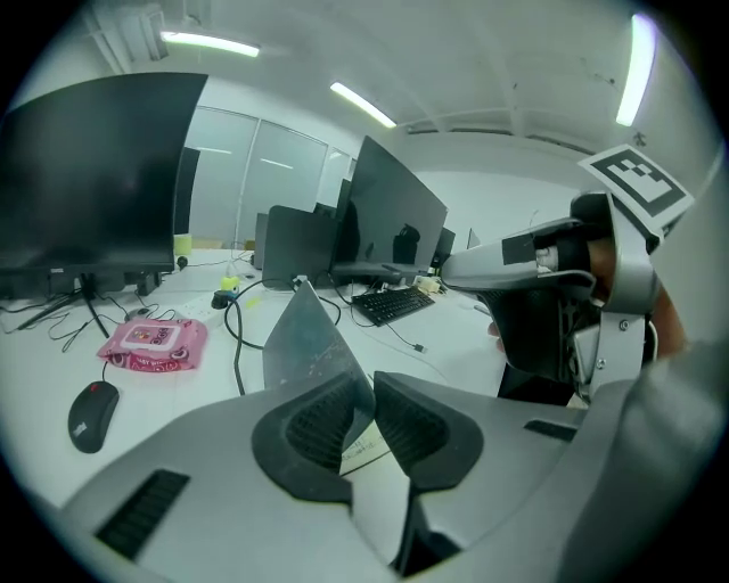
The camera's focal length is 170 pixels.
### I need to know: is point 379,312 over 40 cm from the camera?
Yes.

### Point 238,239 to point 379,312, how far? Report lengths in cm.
285.8 cm.

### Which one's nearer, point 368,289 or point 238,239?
Point 368,289.

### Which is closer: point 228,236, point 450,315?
Point 450,315.

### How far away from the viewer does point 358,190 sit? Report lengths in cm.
40.8 cm.

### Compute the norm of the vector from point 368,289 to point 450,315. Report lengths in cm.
37.1 cm.

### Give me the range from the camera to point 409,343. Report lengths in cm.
42.5 cm.

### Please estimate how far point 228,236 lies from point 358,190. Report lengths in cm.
280.1 cm.

